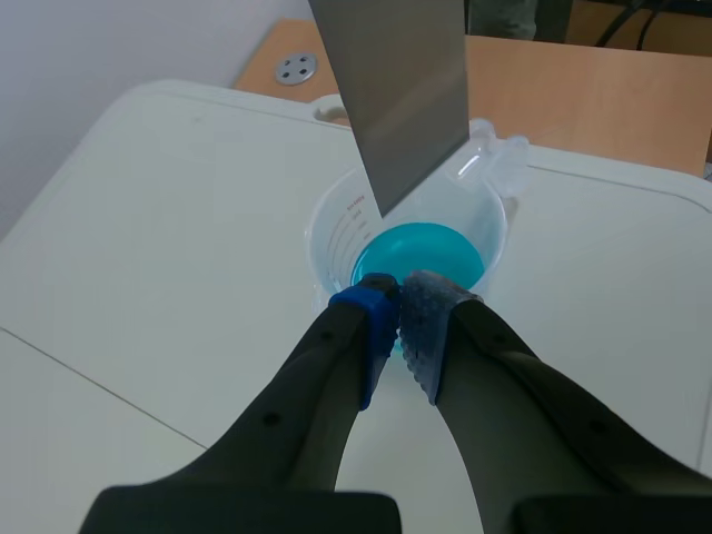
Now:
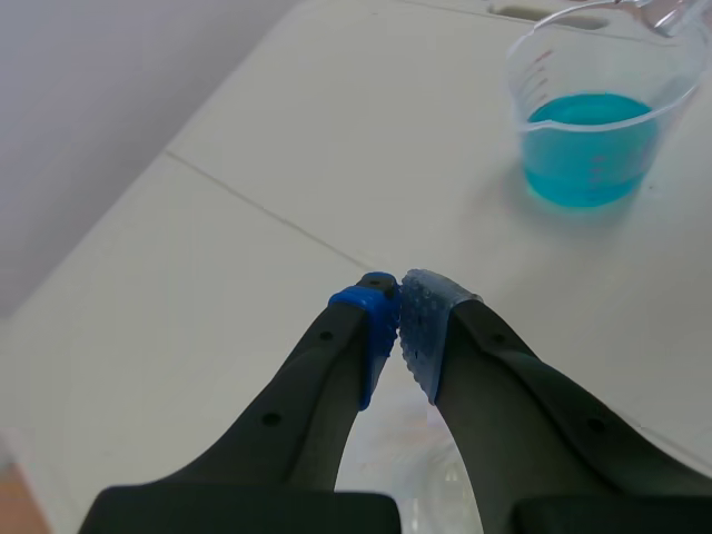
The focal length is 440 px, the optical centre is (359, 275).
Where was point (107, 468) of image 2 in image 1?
out of view
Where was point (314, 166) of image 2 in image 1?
[137, 316]
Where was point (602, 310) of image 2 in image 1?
[456, 481]
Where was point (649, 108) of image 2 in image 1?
[471, 244]
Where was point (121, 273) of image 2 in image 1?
out of view
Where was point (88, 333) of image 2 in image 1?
out of view
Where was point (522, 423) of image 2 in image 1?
on the gripper
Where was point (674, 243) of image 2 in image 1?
hidden
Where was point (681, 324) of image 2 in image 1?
hidden
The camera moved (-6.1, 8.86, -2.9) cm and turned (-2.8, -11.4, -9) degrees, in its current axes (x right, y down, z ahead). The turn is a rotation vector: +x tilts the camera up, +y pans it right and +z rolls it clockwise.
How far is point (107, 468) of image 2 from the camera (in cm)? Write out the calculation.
Match in image 1: out of view, so can't triangulate
Estimated depth ≈ 31.4 cm
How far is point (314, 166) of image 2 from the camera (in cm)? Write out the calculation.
Match in image 1: (137, 316)
Lens distortion: small
Without the rotation = (137, 316) rotated by (2.8, 11.4, 9) degrees = (236, 266)
Shift in y = 266 - 166 = 100 px
Pixels from centre = 266 - 275 = -9 px
Depth = (focal length × move down - pixels from centre × move ahead) / shift = (440 × 8.86 - (-9) × (-2.9)) / 100 = (3898.4 - 26.1) / 100 = 3872.3 / 100 = 38.7 cm
